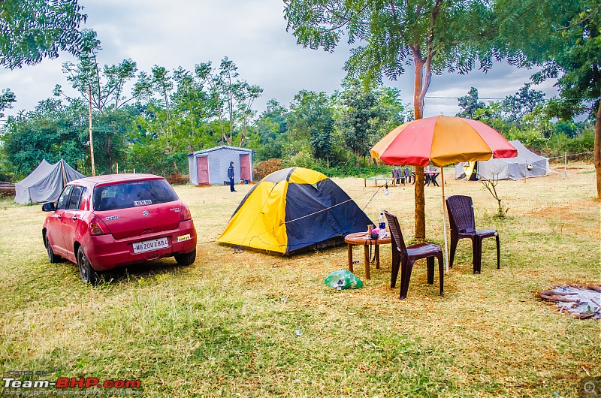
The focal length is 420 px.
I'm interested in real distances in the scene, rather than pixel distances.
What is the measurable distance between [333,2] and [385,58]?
1.40 meters

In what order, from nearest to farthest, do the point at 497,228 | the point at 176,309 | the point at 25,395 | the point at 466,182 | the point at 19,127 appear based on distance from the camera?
the point at 25,395, the point at 176,309, the point at 497,228, the point at 466,182, the point at 19,127

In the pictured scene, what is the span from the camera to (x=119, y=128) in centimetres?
3139

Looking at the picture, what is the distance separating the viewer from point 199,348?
3688mm

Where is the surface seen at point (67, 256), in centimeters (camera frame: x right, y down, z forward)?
(-355, 88, 637)

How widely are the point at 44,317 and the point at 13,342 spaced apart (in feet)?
2.43

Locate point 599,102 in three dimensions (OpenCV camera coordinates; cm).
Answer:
(791, -255, 1101)

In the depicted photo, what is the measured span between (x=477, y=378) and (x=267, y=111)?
6694cm

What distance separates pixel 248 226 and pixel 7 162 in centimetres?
2656

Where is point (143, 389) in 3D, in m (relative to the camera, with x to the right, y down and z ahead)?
(-1.16, 1.42, 3.10)

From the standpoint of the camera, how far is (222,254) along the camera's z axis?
24.8 ft

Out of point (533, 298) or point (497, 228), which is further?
point (497, 228)

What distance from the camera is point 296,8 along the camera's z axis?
7.69 m

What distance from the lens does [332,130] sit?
33.7m

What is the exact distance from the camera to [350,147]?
108 feet

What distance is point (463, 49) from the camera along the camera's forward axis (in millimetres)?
7441

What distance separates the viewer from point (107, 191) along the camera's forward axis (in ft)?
19.1

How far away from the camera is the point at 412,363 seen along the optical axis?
11.0ft

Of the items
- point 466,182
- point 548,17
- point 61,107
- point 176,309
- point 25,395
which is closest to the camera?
point 25,395

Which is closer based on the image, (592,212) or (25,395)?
(25,395)

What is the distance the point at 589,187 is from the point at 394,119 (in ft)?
79.3

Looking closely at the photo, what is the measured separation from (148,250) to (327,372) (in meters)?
3.42
